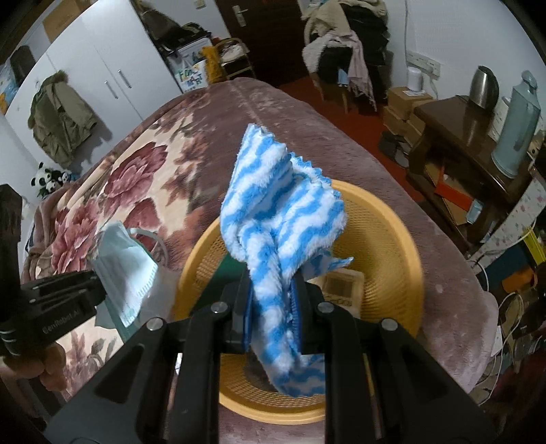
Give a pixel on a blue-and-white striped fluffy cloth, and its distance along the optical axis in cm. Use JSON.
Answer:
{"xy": [273, 222], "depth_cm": 11.5}

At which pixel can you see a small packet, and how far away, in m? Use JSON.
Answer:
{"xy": [341, 283], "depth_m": 0.228}

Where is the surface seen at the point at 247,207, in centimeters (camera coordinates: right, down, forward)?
(-1.2, -0.5, 11.1)

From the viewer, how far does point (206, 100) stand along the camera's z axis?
86.0 centimetres

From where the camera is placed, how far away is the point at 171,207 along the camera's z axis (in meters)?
0.489

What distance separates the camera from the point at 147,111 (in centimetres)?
134.5

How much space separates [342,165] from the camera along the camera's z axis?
389mm

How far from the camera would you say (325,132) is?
1.596ft

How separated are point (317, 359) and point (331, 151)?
1.364 ft

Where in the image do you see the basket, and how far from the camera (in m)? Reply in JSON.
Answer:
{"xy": [385, 239], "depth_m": 0.191}

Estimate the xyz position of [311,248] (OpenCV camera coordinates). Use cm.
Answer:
(2.1, 1.6, 10.4)

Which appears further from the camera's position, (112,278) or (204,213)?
(204,213)

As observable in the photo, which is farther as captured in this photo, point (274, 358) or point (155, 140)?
point (155, 140)

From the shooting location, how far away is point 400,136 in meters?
1.069

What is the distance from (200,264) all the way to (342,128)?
4.484ft

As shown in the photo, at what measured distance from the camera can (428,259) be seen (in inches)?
9.98

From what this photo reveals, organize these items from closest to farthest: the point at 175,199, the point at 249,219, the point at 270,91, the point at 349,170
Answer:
1. the point at 249,219
2. the point at 349,170
3. the point at 175,199
4. the point at 270,91

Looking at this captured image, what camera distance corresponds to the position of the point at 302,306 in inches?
3.08

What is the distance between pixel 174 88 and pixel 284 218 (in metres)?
1.761

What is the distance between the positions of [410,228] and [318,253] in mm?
279

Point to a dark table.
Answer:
(460, 136)
